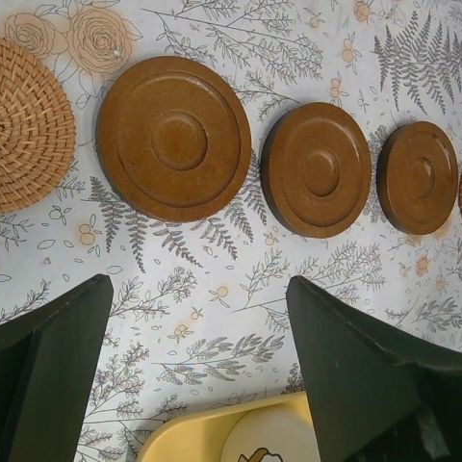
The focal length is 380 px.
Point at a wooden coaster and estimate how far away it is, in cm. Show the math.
Location: (173, 129)
Opposite edges: (174, 57), (174, 220)
Span in the image = 220 - 57 = 163 px
Real span ~ 10.7 cm
Distance = focal length * real span / span in the image = 380 * 10.7 / 163 = 24.9 cm
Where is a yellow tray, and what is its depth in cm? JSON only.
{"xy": [195, 438], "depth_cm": 27.6}
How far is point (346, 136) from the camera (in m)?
0.312
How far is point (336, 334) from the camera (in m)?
0.096
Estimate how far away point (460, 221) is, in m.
0.407
